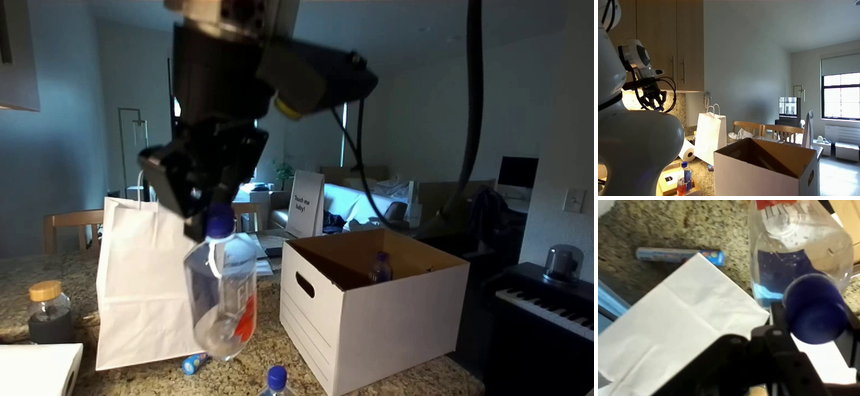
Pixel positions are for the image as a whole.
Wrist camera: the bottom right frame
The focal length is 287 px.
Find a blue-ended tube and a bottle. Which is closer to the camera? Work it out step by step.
Blue-ended tube: at (674, 255), depth ≈ 70.2 cm
Bottle: at (801, 239), depth ≈ 18.7 cm
Compare the depths: 18.7 < 70.2
Closer to the camera: bottle
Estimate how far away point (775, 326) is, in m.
0.14
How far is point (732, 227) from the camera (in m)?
0.66
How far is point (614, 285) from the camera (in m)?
0.68
